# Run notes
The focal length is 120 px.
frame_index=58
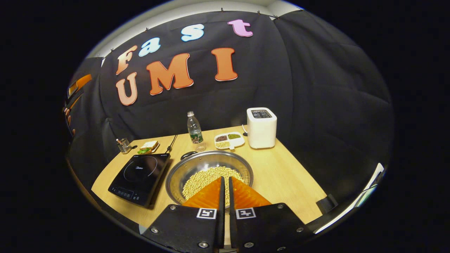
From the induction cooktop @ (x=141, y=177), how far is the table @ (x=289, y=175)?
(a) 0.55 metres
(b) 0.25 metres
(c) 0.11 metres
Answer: a
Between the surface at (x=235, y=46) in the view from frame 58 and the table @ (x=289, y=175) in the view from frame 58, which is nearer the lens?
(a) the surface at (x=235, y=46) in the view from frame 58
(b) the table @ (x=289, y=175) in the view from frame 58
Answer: b
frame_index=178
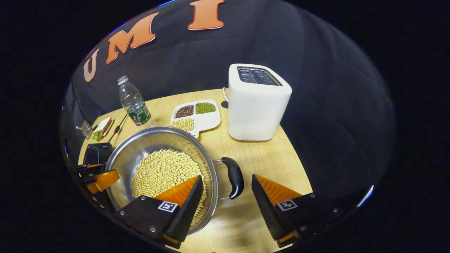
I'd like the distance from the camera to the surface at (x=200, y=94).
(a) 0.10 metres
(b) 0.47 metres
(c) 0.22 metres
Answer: b
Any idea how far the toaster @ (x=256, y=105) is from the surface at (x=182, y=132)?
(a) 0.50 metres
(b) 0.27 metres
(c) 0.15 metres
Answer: c
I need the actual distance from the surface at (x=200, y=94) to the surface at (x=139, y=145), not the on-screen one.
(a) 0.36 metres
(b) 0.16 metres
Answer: a
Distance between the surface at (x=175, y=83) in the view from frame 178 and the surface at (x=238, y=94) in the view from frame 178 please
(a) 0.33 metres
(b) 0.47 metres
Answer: b
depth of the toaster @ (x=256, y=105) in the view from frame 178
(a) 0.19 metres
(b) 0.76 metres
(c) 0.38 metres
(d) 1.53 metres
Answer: a
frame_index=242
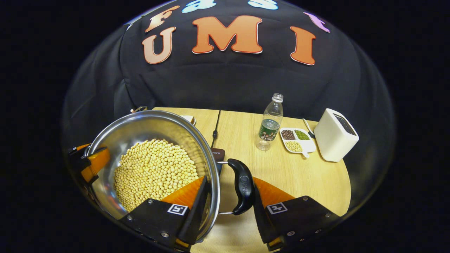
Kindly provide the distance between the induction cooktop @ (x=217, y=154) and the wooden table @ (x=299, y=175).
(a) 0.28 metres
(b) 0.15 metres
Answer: a
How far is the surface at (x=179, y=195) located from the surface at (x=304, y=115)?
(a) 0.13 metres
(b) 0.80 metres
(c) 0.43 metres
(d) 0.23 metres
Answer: b
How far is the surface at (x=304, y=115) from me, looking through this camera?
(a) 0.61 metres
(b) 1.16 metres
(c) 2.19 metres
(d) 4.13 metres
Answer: a
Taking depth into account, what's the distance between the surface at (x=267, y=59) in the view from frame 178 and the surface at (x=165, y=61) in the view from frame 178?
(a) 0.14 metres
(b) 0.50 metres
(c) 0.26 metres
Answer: b
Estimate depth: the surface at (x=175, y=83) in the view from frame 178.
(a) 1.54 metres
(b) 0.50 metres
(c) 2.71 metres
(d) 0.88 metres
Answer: b
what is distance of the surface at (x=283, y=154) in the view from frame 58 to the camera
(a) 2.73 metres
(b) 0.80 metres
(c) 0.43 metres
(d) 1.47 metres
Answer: c
